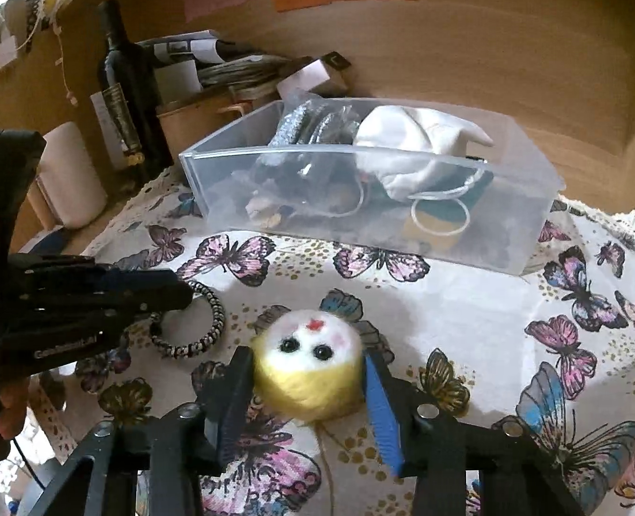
the white mug @ x=72, y=179 depth estimate:
284 mm
the dark wine bottle @ x=124, y=89 depth (from camera):
250 mm
the point at x=498, y=97-the point at x=394, y=453 closer to camera:
the point at x=394, y=453
the point at x=107, y=262 depth:
222 mm
viewer distance to the point at x=173, y=247:
234 mm
farthest of the point at x=525, y=322 and the point at x=177, y=67:
the point at x=177, y=67
Distance (the dark wine bottle @ x=124, y=89, the point at x=107, y=262):
212 mm
